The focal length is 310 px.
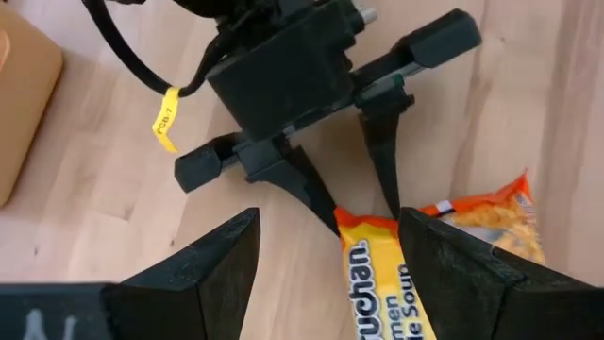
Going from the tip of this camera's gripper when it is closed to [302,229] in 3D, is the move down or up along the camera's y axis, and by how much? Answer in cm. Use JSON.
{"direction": "down", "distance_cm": 2.1}

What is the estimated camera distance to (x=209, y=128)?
0.249 m

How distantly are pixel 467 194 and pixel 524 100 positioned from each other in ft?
0.235

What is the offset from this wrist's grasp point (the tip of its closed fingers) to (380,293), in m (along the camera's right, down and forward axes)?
(0.033, 0.049, 0.062)

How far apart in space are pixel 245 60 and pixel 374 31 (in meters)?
0.144

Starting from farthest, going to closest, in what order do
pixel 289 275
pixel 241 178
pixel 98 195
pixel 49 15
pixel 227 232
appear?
pixel 49 15, pixel 98 195, pixel 241 178, pixel 289 275, pixel 227 232

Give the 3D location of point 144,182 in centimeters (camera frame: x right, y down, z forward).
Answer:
(-13.3, 0.8, 25.3)

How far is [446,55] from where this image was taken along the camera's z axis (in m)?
0.157

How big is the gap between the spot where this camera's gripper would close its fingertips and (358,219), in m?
0.093

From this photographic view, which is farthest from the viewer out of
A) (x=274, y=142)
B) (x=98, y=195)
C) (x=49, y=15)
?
(x=49, y=15)

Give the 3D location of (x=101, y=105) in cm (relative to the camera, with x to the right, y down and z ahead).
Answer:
(-18.8, -6.3, 28.1)

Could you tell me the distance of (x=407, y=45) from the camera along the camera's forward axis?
0.160 m

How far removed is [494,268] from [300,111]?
0.306 feet

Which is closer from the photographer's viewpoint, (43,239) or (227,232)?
(227,232)

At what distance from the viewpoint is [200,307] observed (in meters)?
0.059

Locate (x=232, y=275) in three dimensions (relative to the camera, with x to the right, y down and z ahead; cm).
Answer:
(-1.8, 2.6, 7.6)

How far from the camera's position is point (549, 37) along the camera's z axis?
20.0cm

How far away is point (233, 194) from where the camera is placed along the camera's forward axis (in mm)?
232

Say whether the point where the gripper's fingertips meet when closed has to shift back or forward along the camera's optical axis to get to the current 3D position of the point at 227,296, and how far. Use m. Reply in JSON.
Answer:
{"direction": "back", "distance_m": 0.036}

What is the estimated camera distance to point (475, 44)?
155mm

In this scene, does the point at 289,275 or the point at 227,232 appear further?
the point at 289,275

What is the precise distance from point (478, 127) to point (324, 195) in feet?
0.362

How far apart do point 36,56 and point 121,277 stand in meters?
0.210

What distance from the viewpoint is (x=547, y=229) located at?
0.590ft

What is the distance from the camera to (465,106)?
8.04 inches

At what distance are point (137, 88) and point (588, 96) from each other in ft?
1.115

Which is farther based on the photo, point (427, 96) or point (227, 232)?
point (427, 96)
